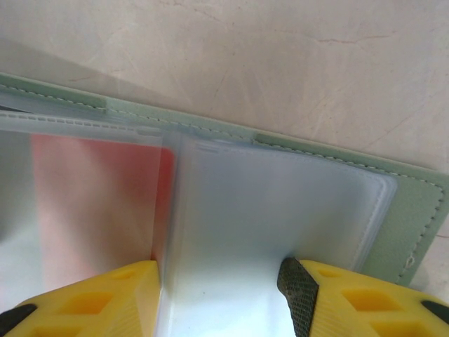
Quick one: fingertip distance to the wallet? Round it.
approximately 3 centimetres
how far should the hand go to the side and up or down to be in front of the green cover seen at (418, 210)
Round it.
5 centimetres to the right; 3 centimetres up
